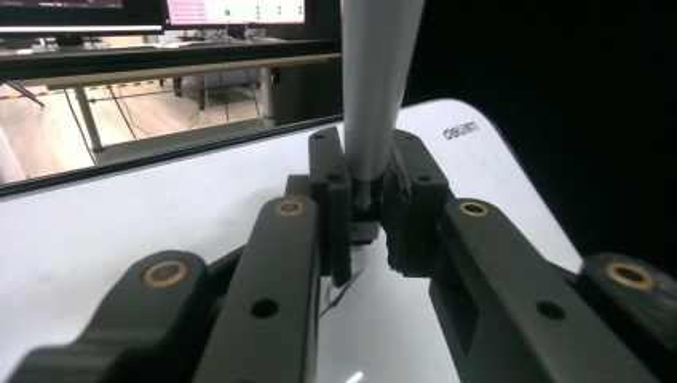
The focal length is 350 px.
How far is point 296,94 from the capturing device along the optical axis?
1.77 meters

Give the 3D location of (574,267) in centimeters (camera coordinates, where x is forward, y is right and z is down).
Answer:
(17.2, 11.8, 3.8)

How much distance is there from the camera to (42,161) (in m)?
2.01

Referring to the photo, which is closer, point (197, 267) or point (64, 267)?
point (197, 267)

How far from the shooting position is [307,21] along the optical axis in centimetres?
147.2

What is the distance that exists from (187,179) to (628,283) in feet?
0.36

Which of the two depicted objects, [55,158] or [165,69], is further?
[55,158]

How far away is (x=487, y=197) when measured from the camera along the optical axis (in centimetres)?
16.6

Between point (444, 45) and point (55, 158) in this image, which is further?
point (55, 158)

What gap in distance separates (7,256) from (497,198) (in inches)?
7.02

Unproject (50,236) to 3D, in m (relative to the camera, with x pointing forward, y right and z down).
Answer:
(0.085, -0.071, 0.011)

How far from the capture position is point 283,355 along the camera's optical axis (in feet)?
0.15

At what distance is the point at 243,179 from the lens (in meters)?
0.11

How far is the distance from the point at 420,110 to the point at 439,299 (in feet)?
0.37

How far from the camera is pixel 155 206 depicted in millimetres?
98

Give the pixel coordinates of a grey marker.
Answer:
(372, 96)

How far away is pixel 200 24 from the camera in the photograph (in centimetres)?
134.3

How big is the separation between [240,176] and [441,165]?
0.09 meters
